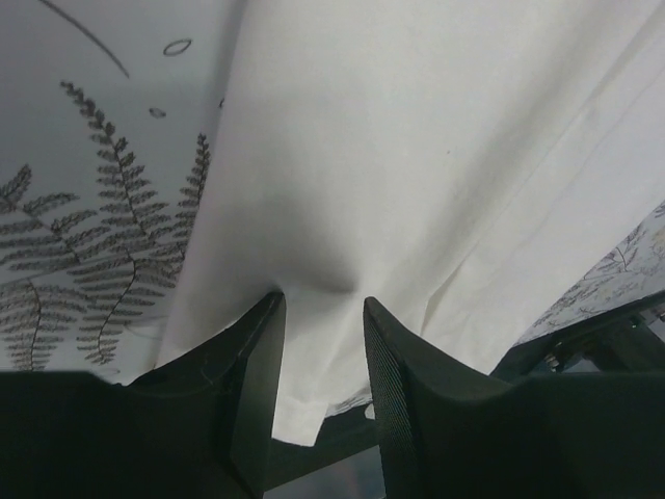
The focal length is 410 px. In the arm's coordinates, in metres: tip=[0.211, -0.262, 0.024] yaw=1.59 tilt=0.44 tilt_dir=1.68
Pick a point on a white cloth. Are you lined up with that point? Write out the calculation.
White cloth: at (430, 156)
Spot straight below the gripper: (316, 294)
Error right in the image ≈ 0.040 m
Error up in the image ≈ 0.049 m
Image right, in the arm's axes = (cos(yaw), sin(yaw)) = (cos(1.59), sin(1.59)) = (-0.019, 1.000)
Image up, in the arm's axes = (-sin(yaw), cos(yaw)) = (-1.000, -0.019)
Move = error right × image right + error up × image up = 0.040 × (-0.019, 1.000) + 0.049 × (-1.000, -0.019) = (-0.050, 0.039) m
Goal = tip + move = (0.211, -0.262) + (-0.050, 0.039) = (0.161, -0.223) m
Length of the move = √((-0.050)² + 0.039²) = 0.063 m
Lined up (within 0.02 m)? 0.063 ≥ 0.02, so no
